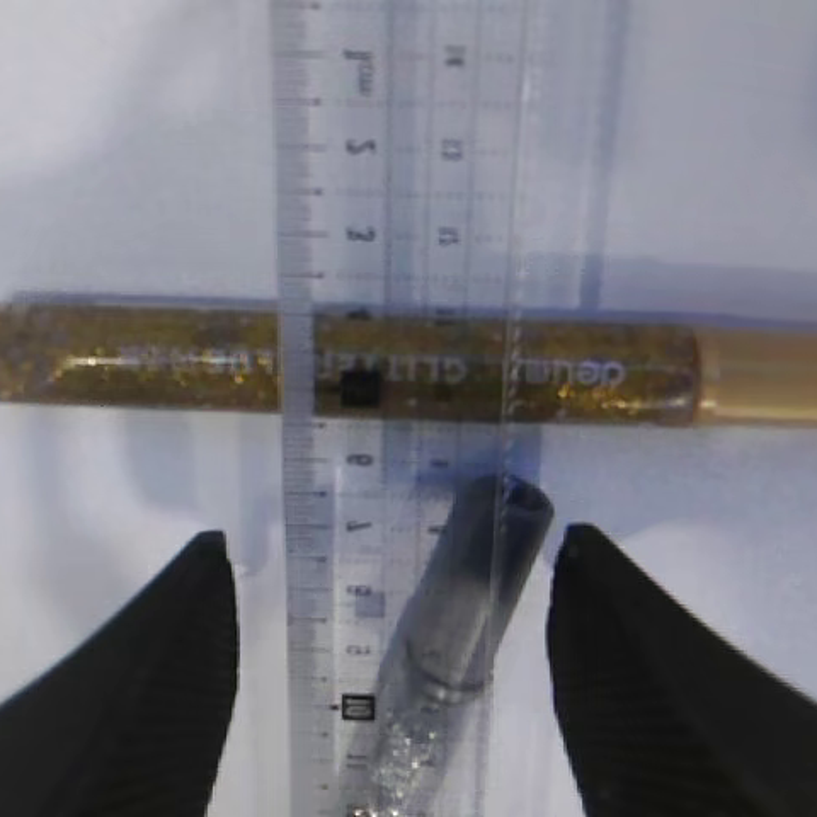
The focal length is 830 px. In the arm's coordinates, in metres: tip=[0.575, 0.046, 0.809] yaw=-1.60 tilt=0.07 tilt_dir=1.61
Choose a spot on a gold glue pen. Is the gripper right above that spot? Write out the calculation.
Gold glue pen: at (361, 361)
Where the gripper would land: (389, 552)
Gap right in the image ≈ -0.004 m
Gap up in the image ≈ 0.030 m
Image right, in the arm's axes = (cos(yaw), sin(yaw)) = (cos(-1.60), sin(-1.60)) = (-0.029, -1.000)
Image up, in the arm's axes = (-sin(yaw), cos(yaw)) = (1.000, -0.029)
Move = gap right * image right + gap up * image up = -0.004 * (-0.029, -1.000) + 0.030 * (1.000, -0.029) = (0.030, 0.003) m
New position = tip + move = (0.575, 0.046) + (0.030, 0.003) = (0.605, 0.049) m
Length of the move = sqrt(0.030^2 + 0.003^2) = 0.030 m
Lined up (within 0.02 m)? 0.030 >= 0.02, so no
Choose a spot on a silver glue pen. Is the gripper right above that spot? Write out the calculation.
Silver glue pen: at (453, 639)
Where the gripper would land: (389, 552)
Gap right in the image ≈ 0.009 m
Gap up in the image ≈ -0.014 m
Image right, in the arm's axes = (cos(yaw), sin(yaw)) = (cos(-1.60), sin(-1.60)) = (-0.029, -1.000)
Image up, in the arm's axes = (-sin(yaw), cos(yaw)) = (1.000, -0.029)
Move = gap right * image right + gap up * image up = 0.009 * (-0.029, -1.000) + (-0.014) * (1.000, -0.029) = (-0.014, -0.009) m
New position = tip + move = (0.575, 0.046) + (-0.014, -0.009) = (0.561, 0.037) m
Length of the move = sqrt((-0.014)^2 + (-0.009)^2) = 0.017 m
Lined up (within 0.02 m)? 0.017 < 0.02, so yes
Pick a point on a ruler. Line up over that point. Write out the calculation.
Ruler: at (411, 256)
Where the gripper would land: (389, 552)
Gap right in the image ≈ 0.002 m
Gap up in the image ≈ 0.044 m
Image right, in the arm's axes = (cos(yaw), sin(yaw)) = (cos(-1.60), sin(-1.60)) = (-0.029, -1.000)
Image up, in the arm's axes = (-sin(yaw), cos(yaw)) = (1.000, -0.029)
Move = gap right * image right + gap up * image up = 0.002 * (-0.029, -1.000) + 0.044 * (1.000, -0.029) = (0.044, -0.003) m
New position = tip + move = (0.575, 0.046) + (0.044, -0.003) = (0.619, 0.043) m
Length of the move = sqrt(0.044^2 + (-0.003)^2) = 0.044 m
Lined up to begin with (within 0.02 m)? 0.044 >= 0.02, so no
